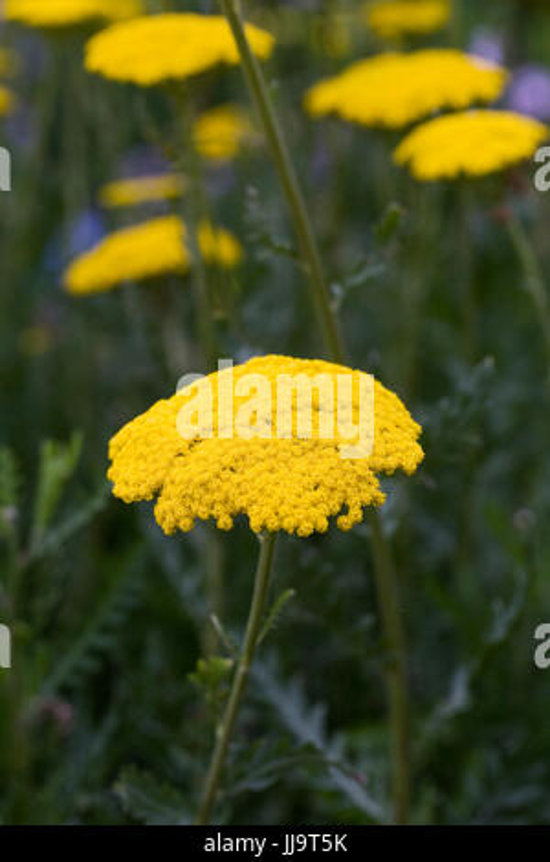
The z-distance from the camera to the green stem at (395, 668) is 67.0 centimetres.
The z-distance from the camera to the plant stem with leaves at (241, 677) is 56.3 centimetres.
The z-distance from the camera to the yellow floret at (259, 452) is 51.3 centimetres.
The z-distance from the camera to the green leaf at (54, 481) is 65.6 centimetres.
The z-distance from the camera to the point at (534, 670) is 87.6 centimetres.
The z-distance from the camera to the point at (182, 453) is 52.6 centimetres.
